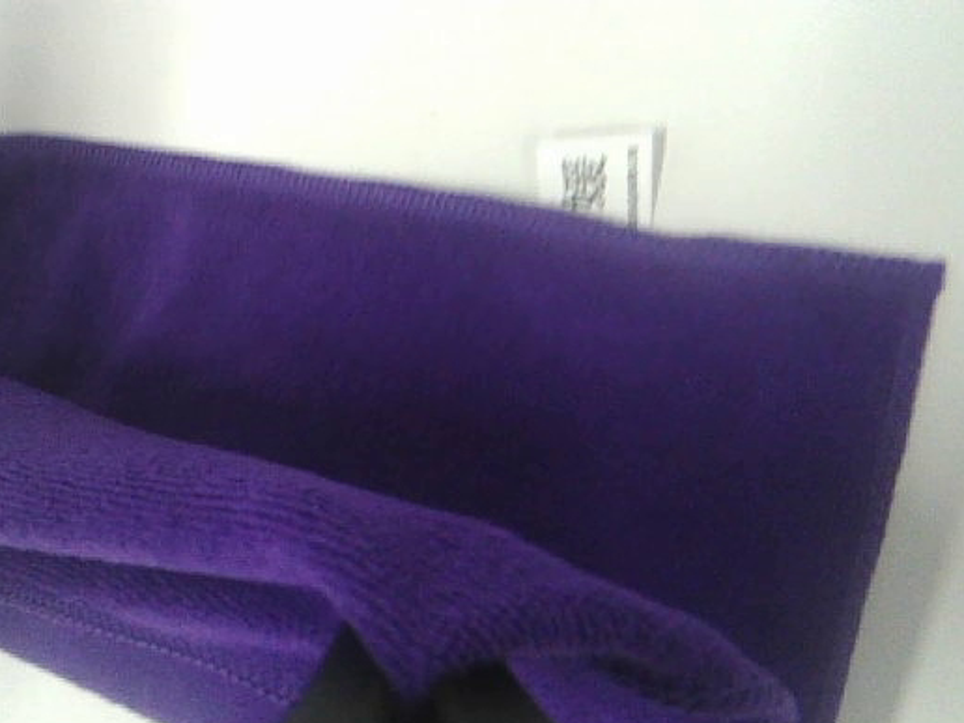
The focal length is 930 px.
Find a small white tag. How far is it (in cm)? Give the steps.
Position in the image: (602, 176)
Opposite edges: (535, 176), (660, 176)
Span in pixels = 660 - 535 = 125 px
Real span ≈ 2.7 cm
Distance = focal length * real span / span in pixels = 930 * 2.7 / 125 = 20.1 cm
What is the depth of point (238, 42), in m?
0.254
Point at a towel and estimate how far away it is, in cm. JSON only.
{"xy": [456, 337], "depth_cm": 21.9}
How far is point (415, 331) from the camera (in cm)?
22.4
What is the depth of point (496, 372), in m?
0.215
